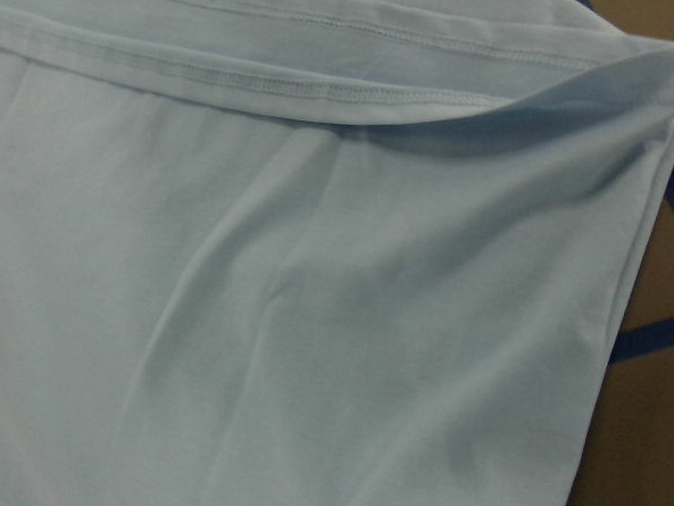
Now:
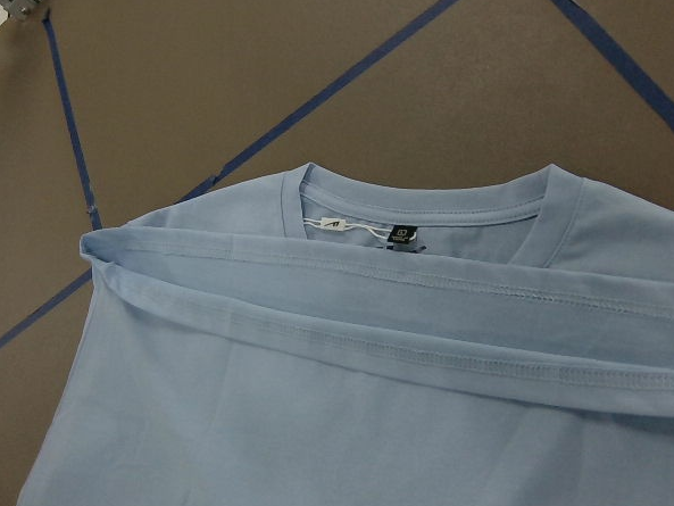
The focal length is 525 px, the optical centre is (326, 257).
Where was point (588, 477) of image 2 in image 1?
[331, 189]
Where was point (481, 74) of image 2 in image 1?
out of view
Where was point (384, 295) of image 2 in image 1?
[189, 18]
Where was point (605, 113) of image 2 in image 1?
out of view
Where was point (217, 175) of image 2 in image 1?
out of view
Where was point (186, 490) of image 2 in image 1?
out of view
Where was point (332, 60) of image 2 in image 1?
out of view
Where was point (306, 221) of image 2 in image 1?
out of view
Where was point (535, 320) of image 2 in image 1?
[323, 45]
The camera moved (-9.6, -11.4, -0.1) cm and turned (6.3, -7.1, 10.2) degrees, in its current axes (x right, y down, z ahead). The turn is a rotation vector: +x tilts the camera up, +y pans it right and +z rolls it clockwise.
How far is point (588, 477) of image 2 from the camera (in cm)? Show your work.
Match in image 1: (331, 189)
Lens distortion: small
Corrected for the turn = (331, 189) rotated by (-6.3, 7.1, -10.2) degrees = (389, 241)
Parallax in y = 241 − 477 = -236 px
Pixels from centre = 241 − 257 = -16 px
Depth = (focal length × move down − pixels from centre × move ahead) / parallax = (525 × (-11.4) − (-16) × (-0.1)) / (-236) = (-5985 − 1.6) / (-236) = -5986.6 / (-236) = 25.4 cm
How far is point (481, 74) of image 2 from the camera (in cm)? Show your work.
Match in image 1: out of view, so can't triangulate
Depth ≈ 33.5 cm
